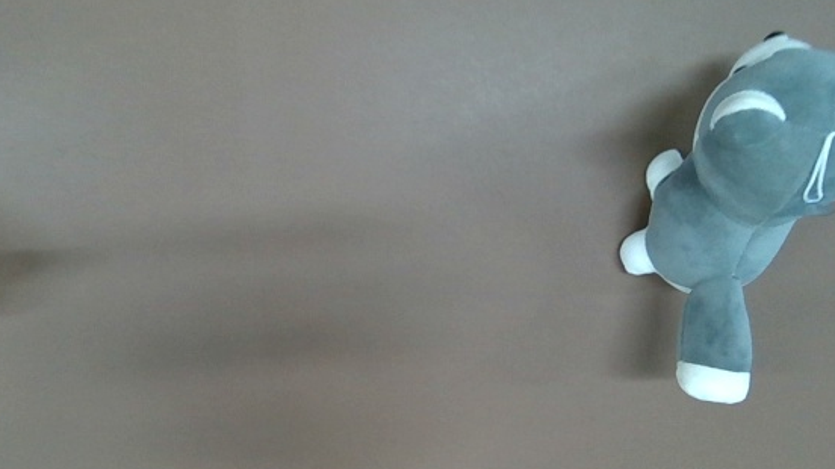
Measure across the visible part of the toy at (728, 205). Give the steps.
Real size: about 12.0 cm
Edge pixels: (648, 165), (786, 235)
Size in the image = sqrt((786 - 648)^2 + (235 - 165)^2) = 155 px
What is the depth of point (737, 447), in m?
0.585
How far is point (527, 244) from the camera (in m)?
0.542
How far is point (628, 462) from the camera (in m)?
0.595
